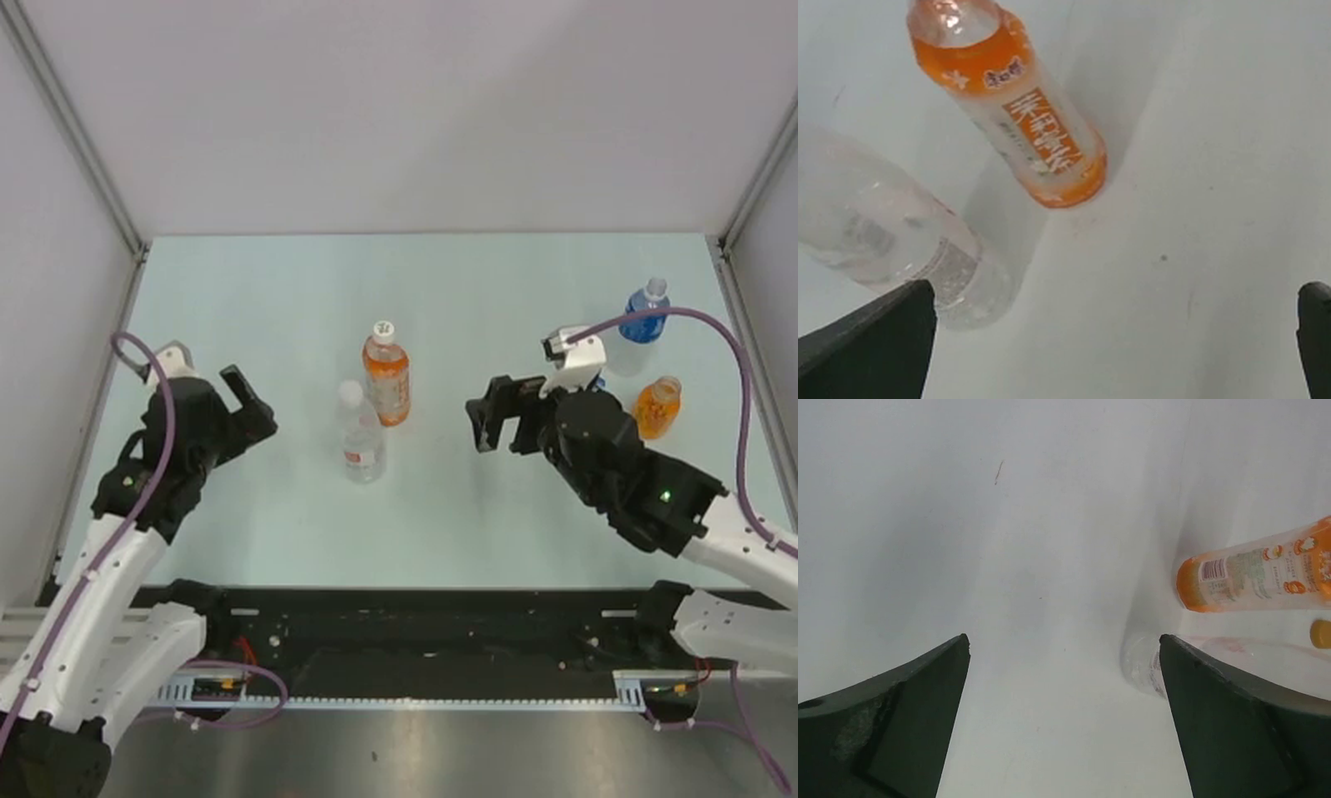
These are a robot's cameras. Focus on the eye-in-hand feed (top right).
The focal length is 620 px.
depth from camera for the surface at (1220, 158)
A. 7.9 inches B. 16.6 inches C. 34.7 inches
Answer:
B.
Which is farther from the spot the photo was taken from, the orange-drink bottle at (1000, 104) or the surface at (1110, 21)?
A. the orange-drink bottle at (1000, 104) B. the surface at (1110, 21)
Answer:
B.
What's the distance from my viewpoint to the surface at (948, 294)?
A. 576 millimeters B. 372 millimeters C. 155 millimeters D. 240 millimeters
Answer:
B.
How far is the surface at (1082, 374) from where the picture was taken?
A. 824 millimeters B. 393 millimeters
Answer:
B.
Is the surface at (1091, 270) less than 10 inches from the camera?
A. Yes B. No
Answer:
B.
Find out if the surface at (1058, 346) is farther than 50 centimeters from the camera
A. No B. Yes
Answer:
A.
